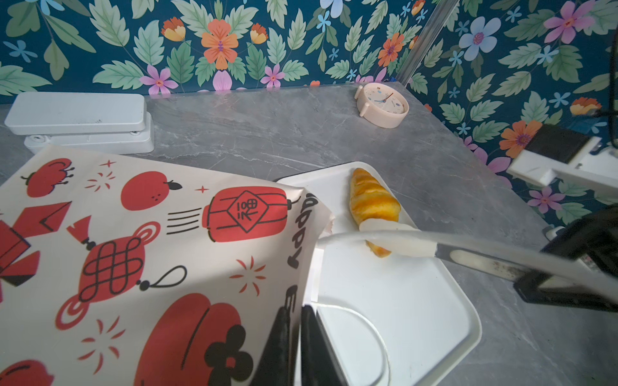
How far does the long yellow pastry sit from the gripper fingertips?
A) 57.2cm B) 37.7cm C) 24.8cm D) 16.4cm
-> C) 24.8cm
